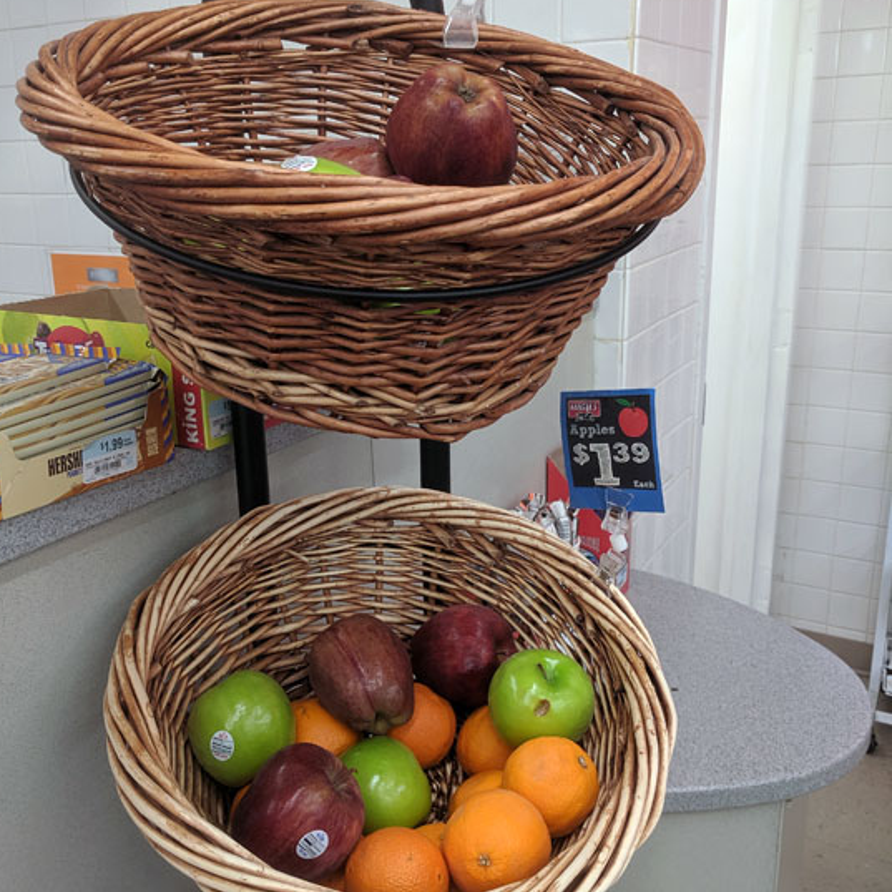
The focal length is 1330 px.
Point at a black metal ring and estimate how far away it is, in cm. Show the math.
Pixel: (359, 293)
Endpoints: (80, 198), (633, 248)
Span in pixels = √((633 − 80)² + (248 − 198)²) = 555 px
Physical span ≈ 29.8 cm
Depth = focal length × physical span / span in pixels = 1330 × 29.8 / 555 = 71.4 cm
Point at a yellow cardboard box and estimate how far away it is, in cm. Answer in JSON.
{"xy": [105, 339], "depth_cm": 101.4}
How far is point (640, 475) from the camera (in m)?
1.065
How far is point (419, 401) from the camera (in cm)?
73.3
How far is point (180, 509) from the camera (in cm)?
97.2
